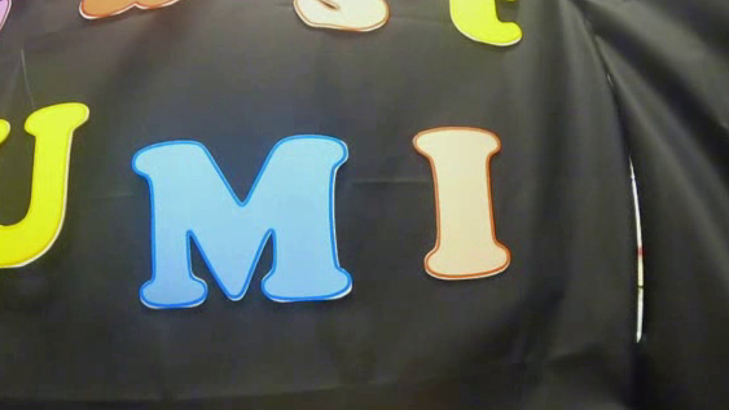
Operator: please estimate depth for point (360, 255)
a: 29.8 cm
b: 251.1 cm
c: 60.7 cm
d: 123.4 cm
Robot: c
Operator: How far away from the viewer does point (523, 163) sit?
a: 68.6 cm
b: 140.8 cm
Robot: a
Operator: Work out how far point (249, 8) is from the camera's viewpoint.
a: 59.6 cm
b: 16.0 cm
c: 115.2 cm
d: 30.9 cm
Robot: a
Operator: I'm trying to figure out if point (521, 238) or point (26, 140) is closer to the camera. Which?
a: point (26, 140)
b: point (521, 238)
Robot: a
